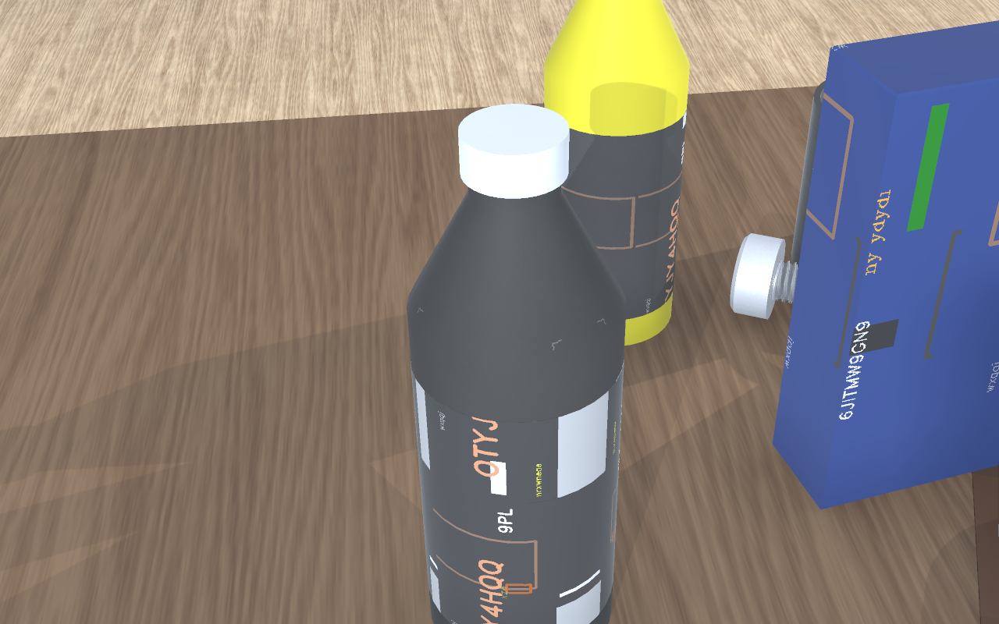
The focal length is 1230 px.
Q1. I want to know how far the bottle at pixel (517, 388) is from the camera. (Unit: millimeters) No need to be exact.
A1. 342 mm

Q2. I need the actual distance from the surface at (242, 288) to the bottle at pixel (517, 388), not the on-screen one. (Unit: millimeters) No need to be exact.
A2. 298 mm

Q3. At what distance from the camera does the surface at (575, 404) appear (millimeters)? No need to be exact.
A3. 352 mm

